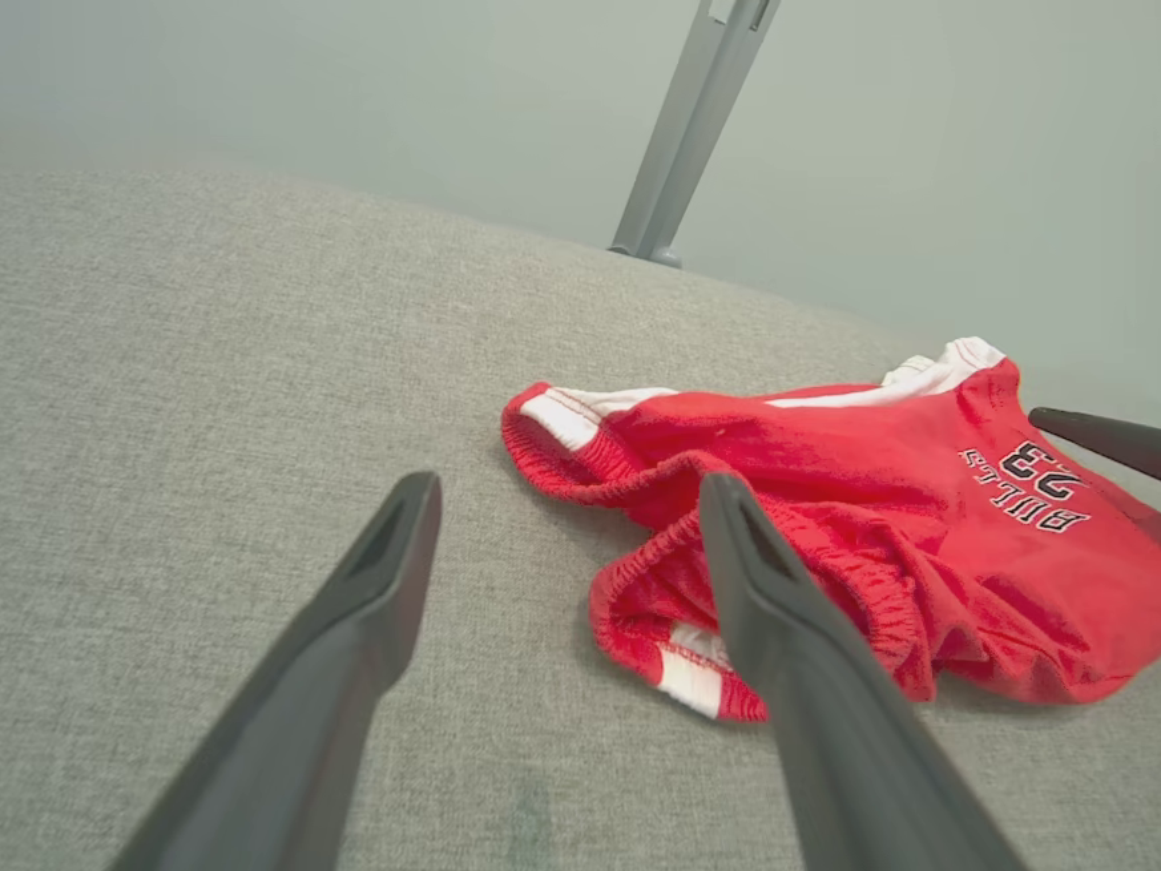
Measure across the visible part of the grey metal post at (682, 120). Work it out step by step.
True size ≈ 6.8 cm
Opposite edges: (658, 111), (720, 134)
Size in pixels = √((720 - 658)² + (134 - 111)²) = 66 px
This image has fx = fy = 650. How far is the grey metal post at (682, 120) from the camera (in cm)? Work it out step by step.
Distance from the camera = focal length · true size / size in pixels = 650 · 6.8 / 66 = 67.0 cm
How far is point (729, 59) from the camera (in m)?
0.60
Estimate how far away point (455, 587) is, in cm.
19.6
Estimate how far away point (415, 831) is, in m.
0.15
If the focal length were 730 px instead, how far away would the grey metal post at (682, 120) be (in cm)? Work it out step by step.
Distance from the camera = focal length · true size / size in pixels = 730 · 6.8 / 66 = 75.2 cm
